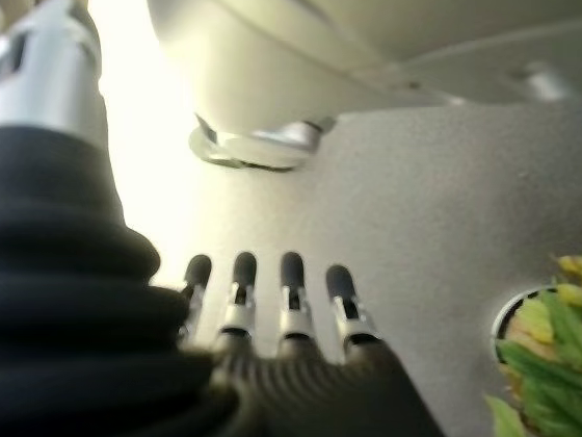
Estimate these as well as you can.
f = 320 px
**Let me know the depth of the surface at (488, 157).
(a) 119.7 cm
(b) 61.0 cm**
(b) 61.0 cm

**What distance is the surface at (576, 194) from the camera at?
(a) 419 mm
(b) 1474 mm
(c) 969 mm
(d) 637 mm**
(d) 637 mm

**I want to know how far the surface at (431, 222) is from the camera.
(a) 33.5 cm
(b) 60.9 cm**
(b) 60.9 cm

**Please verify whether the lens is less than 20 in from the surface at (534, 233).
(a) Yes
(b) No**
(b) No

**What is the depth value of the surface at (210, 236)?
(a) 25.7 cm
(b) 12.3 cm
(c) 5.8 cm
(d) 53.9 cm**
(d) 53.9 cm

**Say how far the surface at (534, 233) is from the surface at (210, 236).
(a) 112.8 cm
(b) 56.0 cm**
(b) 56.0 cm

